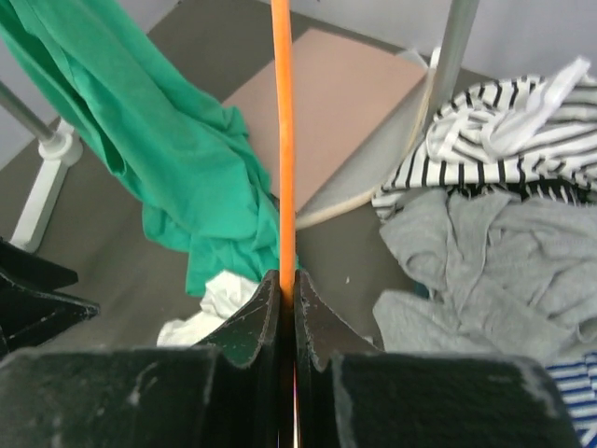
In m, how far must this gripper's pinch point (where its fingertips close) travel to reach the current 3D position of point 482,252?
0.240

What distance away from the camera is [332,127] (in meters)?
0.535

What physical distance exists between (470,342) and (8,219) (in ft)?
2.140

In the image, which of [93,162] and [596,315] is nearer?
[596,315]

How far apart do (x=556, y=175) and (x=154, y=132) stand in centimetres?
39.2

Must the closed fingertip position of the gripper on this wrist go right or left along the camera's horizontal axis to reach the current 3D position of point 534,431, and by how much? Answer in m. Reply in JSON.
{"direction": "right", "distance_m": 0.023}

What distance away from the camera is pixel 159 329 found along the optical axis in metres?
0.458

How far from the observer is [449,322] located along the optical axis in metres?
0.337

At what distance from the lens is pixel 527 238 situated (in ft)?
0.990

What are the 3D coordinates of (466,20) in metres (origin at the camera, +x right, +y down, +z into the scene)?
(0.154, -0.189, 0.330)

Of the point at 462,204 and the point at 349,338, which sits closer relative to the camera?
the point at 349,338

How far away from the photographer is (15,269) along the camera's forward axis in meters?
0.371

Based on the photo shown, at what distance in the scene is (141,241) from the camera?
0.513m

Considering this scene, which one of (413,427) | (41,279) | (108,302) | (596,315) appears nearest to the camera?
(413,427)

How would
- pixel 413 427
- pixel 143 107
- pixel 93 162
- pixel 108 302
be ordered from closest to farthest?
pixel 413 427
pixel 143 107
pixel 108 302
pixel 93 162

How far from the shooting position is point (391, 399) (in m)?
0.031

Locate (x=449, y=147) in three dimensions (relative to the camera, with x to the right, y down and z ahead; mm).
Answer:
(160, -85, 387)

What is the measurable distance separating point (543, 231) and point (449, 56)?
197 millimetres

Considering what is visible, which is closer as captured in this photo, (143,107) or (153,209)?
(143,107)

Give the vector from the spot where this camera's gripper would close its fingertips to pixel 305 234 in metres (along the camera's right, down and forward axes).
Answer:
(0.013, -0.010, 0.342)

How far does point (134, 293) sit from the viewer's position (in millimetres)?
482

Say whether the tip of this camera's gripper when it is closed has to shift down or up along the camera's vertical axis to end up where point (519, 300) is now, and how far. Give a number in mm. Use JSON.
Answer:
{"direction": "down", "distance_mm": 40}

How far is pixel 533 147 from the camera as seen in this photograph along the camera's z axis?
371 mm

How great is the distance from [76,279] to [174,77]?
25.5 centimetres

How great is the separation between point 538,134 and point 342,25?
41.7 centimetres

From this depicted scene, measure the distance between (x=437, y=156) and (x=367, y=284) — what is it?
171 millimetres

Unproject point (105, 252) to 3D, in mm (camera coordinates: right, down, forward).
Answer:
(-271, 36, 512)
